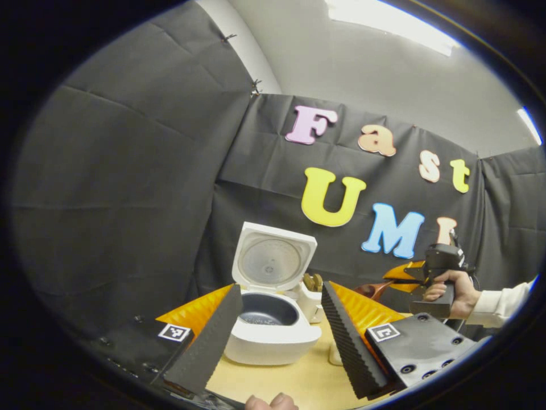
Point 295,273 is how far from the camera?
60.2 cm
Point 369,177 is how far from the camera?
98.1 cm
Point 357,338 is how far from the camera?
5.9 cm
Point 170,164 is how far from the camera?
75.4 cm
